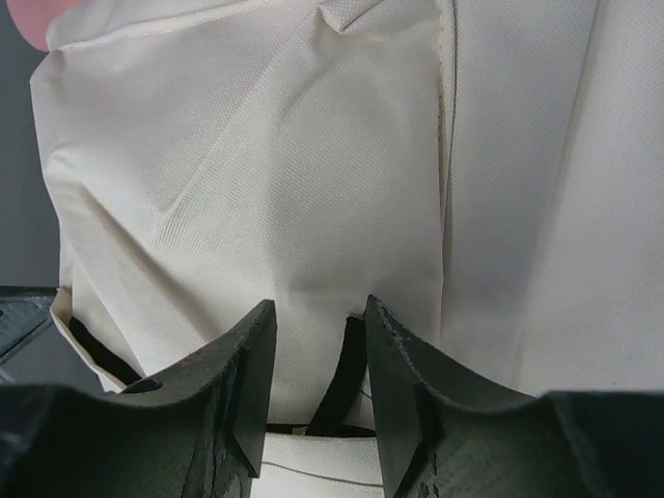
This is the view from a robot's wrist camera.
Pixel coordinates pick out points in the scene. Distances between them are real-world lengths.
(1) What is the distance between pixel (598, 251) and pixel (580, 188), measured point to point?
Solution: The distance separating pixel (598, 251) and pixel (580, 188) is roughly 0.021 m.
(2) At what distance from the camera does the narrow black strip at (348, 379) appear? Don't guess: give "N/A" if it isn't shown.
Solution: Relative to the camera, the narrow black strip at (348, 379) sits at a depth of 0.152 m.
(3) Checking: how far is pixel (371, 34) from my camera right now?
Solution: The camera sees pixel (371, 34) at a depth of 0.129 m.
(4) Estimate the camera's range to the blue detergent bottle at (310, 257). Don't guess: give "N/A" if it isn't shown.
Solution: N/A
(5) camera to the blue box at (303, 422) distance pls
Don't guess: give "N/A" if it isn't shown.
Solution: N/A
